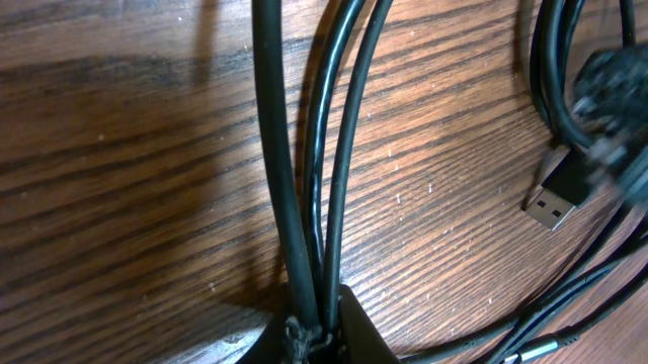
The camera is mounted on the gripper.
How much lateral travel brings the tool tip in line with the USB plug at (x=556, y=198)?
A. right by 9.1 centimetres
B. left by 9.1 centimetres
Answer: A
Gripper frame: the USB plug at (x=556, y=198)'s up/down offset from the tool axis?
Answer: Up by 1.0 centimetres
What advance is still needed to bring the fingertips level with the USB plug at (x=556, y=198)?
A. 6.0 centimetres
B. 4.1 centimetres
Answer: B
